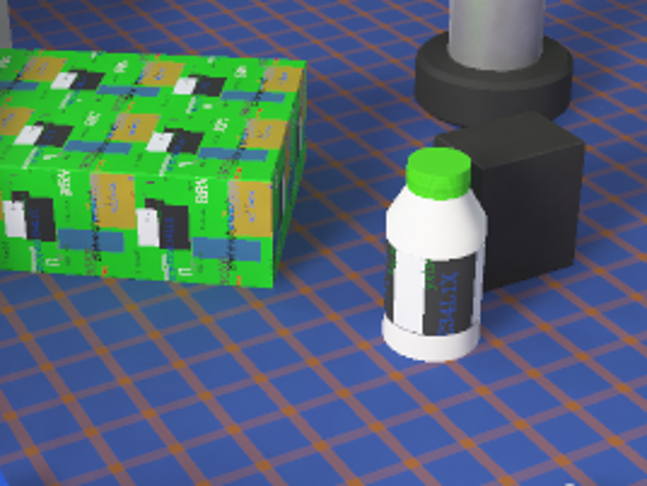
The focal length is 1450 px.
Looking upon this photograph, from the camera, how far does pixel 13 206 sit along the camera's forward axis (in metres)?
0.774

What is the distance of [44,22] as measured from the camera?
3.657 ft

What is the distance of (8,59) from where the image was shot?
0.886 metres

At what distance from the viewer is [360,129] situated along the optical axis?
953 millimetres

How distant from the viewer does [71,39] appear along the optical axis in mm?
1085

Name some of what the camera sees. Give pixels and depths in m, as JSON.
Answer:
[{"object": "box", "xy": [117, 168], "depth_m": 0.761}, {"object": "bottle", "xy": [435, 259], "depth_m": 0.697}]

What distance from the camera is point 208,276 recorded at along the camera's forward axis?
30.82 inches

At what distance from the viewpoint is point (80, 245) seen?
2.564 feet
